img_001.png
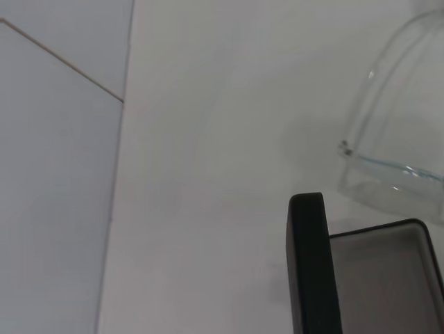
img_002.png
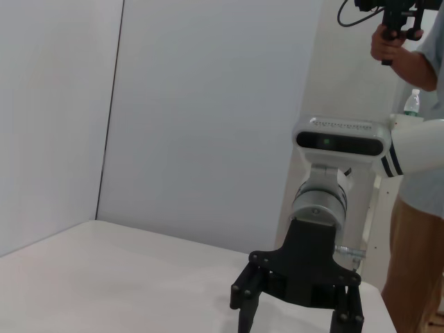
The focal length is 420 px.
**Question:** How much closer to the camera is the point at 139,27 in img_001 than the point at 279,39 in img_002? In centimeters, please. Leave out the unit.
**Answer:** 28.5

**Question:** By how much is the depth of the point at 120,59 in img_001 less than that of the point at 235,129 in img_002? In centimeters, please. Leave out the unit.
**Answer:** 35.1

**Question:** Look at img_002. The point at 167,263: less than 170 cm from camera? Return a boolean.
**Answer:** true

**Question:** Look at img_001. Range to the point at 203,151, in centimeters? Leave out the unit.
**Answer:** 41.2

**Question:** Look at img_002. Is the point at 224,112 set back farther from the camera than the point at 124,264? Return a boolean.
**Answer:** true

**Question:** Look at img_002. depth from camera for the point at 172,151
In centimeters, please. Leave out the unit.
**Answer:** 87.7

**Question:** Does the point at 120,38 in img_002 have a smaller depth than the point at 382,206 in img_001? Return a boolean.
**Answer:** false

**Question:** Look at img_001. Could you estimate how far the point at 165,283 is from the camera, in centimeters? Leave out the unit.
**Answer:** 39.7

